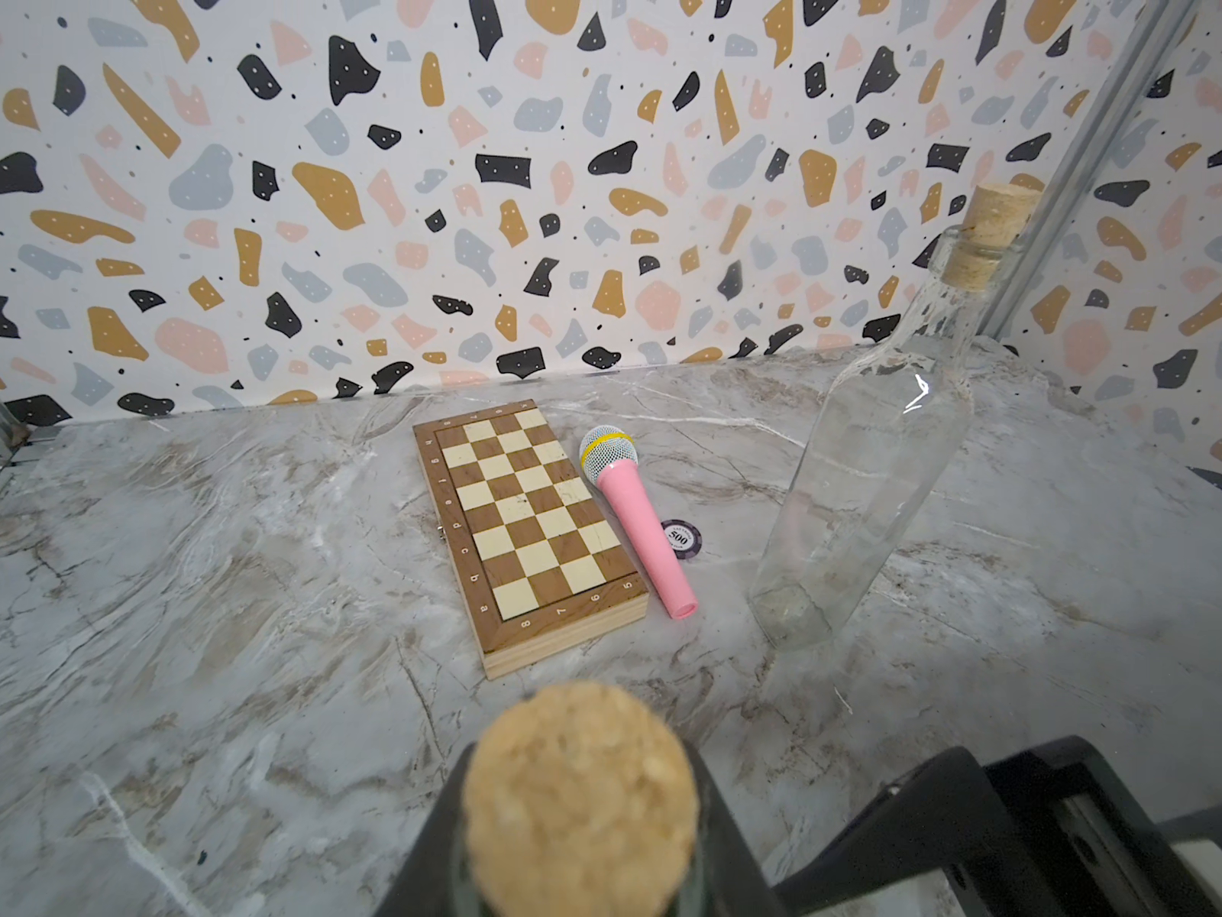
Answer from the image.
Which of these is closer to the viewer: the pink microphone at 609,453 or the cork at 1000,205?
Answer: the cork
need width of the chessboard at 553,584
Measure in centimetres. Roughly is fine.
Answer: 12 centimetres
